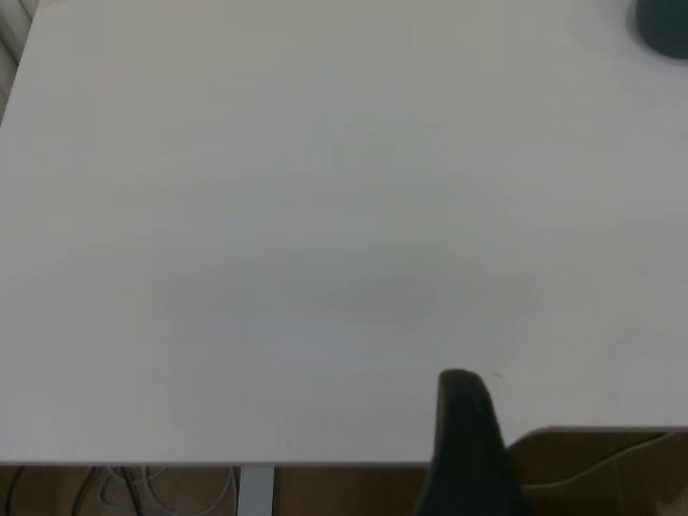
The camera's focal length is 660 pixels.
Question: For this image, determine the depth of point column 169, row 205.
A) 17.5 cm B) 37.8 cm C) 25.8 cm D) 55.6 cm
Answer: D

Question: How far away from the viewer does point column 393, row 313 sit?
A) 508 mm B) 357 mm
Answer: A

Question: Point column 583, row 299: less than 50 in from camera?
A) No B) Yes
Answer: B

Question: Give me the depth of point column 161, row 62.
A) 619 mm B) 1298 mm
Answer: A

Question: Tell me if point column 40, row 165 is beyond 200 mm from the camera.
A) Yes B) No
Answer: A

